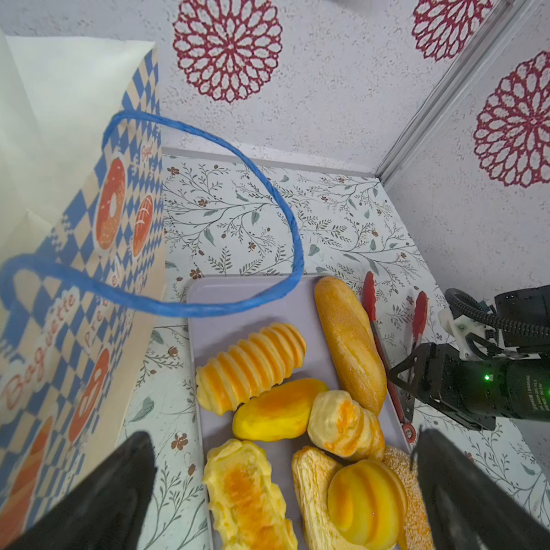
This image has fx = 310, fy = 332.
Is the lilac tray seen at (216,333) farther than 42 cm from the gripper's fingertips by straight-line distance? No
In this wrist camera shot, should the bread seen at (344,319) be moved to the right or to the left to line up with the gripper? left
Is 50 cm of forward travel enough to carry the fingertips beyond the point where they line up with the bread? Yes
